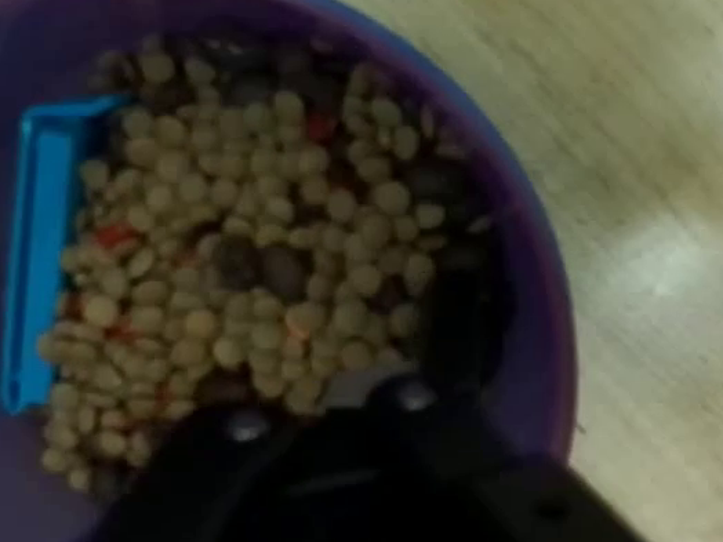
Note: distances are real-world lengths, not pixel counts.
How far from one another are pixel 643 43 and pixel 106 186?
103 mm

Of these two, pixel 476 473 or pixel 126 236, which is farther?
pixel 126 236

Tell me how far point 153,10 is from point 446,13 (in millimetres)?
51

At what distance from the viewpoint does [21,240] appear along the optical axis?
193 millimetres

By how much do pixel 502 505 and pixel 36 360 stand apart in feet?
0.431

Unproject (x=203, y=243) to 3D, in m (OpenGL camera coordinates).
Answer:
(-0.029, 0.005, -0.194)

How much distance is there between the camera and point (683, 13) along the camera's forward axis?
17.6cm

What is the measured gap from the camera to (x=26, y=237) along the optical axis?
0.636ft

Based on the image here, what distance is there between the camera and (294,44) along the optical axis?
183 mm

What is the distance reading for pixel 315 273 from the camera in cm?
18.9

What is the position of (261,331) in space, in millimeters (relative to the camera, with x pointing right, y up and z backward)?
(-18, -11, -193)

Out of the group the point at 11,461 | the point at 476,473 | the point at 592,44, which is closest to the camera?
the point at 476,473

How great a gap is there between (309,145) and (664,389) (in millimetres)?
86

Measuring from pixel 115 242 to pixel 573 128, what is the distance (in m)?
0.088

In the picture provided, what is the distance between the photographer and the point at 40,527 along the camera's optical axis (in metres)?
0.196

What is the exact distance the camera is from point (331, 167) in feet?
0.614

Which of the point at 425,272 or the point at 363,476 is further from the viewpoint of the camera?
the point at 425,272

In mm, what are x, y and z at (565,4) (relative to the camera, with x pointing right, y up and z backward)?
(37, 49, -179)

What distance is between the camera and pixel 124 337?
0.201 m

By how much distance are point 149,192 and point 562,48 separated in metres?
0.080

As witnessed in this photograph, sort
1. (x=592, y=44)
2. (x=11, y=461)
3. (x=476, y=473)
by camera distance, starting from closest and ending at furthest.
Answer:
(x=476, y=473) < (x=592, y=44) < (x=11, y=461)

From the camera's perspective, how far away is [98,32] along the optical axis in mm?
182

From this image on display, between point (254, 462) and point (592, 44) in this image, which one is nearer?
point (254, 462)
